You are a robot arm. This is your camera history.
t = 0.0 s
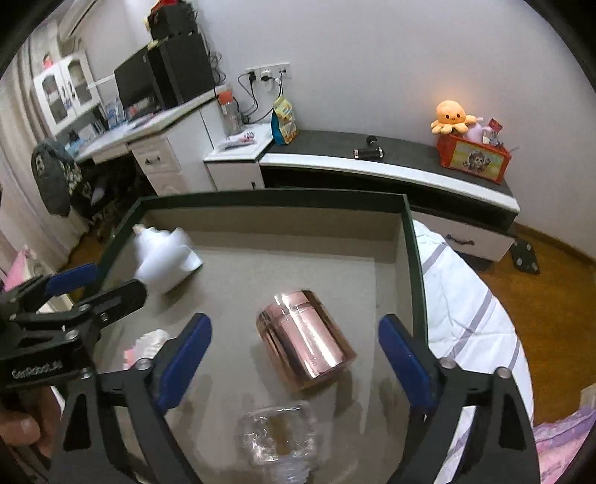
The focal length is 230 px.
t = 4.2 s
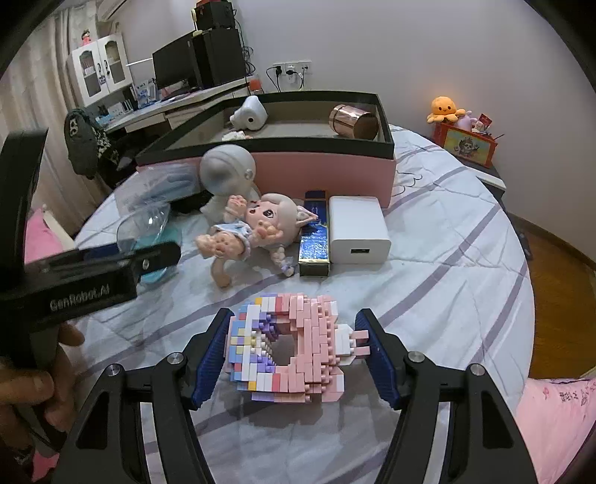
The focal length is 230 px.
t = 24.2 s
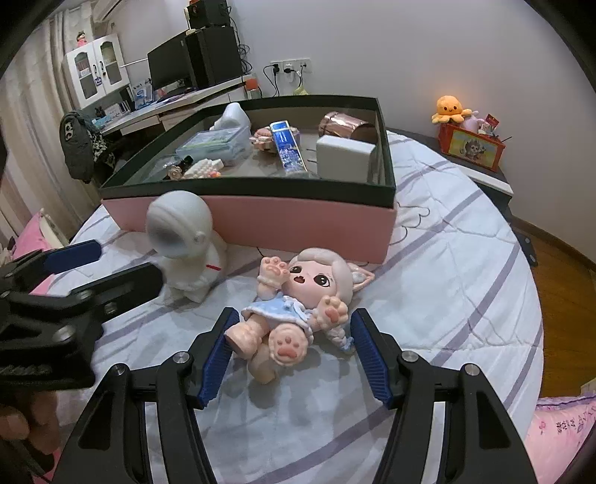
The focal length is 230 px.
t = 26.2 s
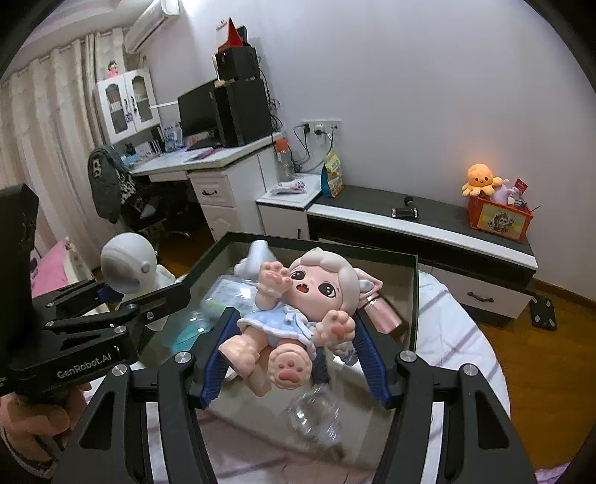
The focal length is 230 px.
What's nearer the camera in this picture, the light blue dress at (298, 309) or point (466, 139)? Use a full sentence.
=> In this photo, of the light blue dress at (298, 309) and point (466, 139), the one closer to the camera is the light blue dress at (298, 309).
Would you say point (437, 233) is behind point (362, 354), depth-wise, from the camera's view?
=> Yes
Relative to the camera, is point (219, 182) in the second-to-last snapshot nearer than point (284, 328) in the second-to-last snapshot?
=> No
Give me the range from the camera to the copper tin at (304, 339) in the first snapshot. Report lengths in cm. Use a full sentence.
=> The depth of the copper tin at (304, 339) in the first snapshot is 11.6cm.
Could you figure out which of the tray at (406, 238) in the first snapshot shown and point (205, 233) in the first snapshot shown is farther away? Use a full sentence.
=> Measured from the camera, the farther of the tray at (406, 238) in the first snapshot shown and point (205, 233) in the first snapshot shown is point (205, 233) in the first snapshot shown.
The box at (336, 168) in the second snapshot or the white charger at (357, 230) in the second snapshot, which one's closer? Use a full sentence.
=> Of the white charger at (357, 230) in the second snapshot and the box at (336, 168) in the second snapshot, the camera is closer to the white charger.
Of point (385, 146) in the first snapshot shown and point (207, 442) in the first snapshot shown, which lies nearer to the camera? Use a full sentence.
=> Looking at point (385, 146) in the first snapshot shown and point (207, 442) in the first snapshot shown, what sits nearer the lens is point (207, 442) in the first snapshot shown.
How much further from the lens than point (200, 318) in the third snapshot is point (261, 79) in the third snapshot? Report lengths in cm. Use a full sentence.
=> The camera's distance to point (261, 79) in the third snapshot is greater than its distance to point (200, 318) in the third snapshot by 94.8cm.
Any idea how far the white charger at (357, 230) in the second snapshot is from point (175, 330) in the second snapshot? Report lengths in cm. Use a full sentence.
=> The estimated distance from point (175, 330) in the second snapshot to the white charger at (357, 230) in the second snapshot is 13.4cm.
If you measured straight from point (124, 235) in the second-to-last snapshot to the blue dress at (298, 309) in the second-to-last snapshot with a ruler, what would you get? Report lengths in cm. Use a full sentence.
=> distance from point (124, 235) in the second-to-last snapshot to the blue dress at (298, 309) in the second-to-last snapshot is roughly 22.0cm
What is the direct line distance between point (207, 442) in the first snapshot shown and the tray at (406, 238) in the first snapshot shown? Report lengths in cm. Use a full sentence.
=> A straight line from point (207, 442) in the first snapshot shown to the tray at (406, 238) in the first snapshot shown would be 20.9cm long.
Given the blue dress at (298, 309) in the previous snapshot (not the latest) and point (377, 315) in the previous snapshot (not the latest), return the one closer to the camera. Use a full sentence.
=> Of the blue dress at (298, 309) in the previous snapshot (not the latest) and point (377, 315) in the previous snapshot (not the latest), nearest the camera position is the blue dress at (298, 309) in the previous snapshot (not the latest).
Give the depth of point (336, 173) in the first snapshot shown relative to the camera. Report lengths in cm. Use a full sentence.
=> In camera coordinates, point (336, 173) in the first snapshot shown has a depth of 84.1cm.
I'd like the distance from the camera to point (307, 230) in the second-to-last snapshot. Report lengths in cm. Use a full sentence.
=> The camera is separated from point (307, 230) in the second-to-last snapshot by 14.1cm.
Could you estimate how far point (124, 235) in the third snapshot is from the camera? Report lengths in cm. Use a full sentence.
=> The distance from the camera to point (124, 235) in the third snapshot is 20.3cm.
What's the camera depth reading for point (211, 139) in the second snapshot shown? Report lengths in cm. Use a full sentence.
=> Point (211, 139) in the second snapshot shown lies at roughly 33.6cm from the camera.
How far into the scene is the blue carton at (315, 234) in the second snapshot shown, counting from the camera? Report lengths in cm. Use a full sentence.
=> The scene depth at the blue carton at (315, 234) in the second snapshot shown is 15.5cm.
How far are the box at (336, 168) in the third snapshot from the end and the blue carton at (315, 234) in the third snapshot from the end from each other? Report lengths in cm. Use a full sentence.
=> The vector from the box at (336, 168) in the third snapshot from the end to the blue carton at (315, 234) in the third snapshot from the end has a length of 5.9cm.
